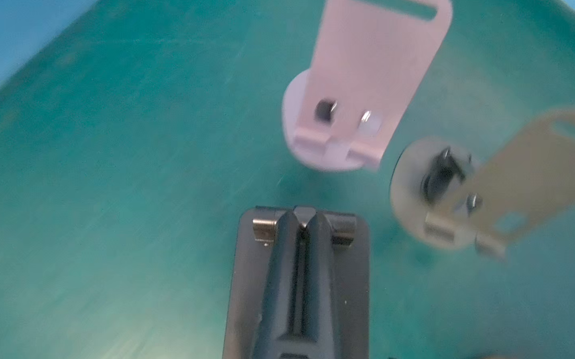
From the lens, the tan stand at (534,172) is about 13.7 cm away.
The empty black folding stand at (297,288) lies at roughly 9.3 cm from the camera.
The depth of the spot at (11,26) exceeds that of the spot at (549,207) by 6.5 cm.
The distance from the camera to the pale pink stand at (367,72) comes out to 16.0 cm.
